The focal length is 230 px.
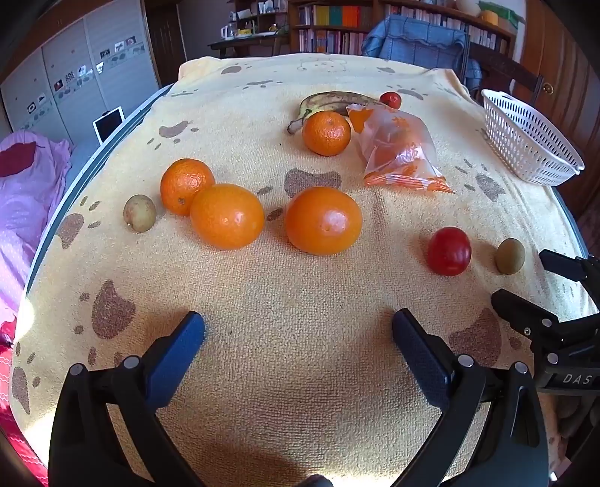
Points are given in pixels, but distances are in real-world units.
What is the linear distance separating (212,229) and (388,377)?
4.55 inches

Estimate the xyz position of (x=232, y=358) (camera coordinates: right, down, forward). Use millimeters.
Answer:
(-32, 54, 99)

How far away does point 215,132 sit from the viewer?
0.703ft

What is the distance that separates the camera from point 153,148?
0.21 meters

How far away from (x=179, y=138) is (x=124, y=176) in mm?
76

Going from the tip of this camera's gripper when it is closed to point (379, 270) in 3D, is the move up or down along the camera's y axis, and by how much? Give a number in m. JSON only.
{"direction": "up", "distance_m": 0.022}

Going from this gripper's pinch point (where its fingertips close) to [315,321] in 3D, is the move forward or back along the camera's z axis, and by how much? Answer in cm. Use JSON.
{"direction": "back", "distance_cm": 2.1}

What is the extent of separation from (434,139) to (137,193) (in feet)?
1.03

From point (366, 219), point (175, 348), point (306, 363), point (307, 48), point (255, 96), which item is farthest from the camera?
point (307, 48)

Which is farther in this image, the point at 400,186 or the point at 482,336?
the point at 400,186

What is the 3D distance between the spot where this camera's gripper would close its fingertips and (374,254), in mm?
54

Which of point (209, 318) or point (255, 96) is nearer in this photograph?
point (209, 318)

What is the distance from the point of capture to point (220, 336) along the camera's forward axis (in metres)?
0.10

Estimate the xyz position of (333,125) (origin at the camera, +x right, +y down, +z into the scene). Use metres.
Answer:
(0.028, -0.095, 0.161)

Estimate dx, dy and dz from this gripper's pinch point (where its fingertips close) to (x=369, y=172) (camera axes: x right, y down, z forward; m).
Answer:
(0.049, -0.086, 0.015)

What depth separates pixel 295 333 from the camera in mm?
106

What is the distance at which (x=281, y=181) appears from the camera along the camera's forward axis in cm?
16.8

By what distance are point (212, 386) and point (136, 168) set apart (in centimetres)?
22.2

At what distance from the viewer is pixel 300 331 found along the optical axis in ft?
0.35

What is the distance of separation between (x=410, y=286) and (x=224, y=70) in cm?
50.7

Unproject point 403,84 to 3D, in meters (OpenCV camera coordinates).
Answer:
(0.188, -0.289, 0.304)

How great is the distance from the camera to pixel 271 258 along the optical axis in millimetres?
130

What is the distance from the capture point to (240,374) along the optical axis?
0.311 ft

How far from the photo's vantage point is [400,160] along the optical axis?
0.14 meters

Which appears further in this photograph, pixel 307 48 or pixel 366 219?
pixel 307 48

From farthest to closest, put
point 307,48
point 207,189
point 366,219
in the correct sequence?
point 307,48
point 366,219
point 207,189

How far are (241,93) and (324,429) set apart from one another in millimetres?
359
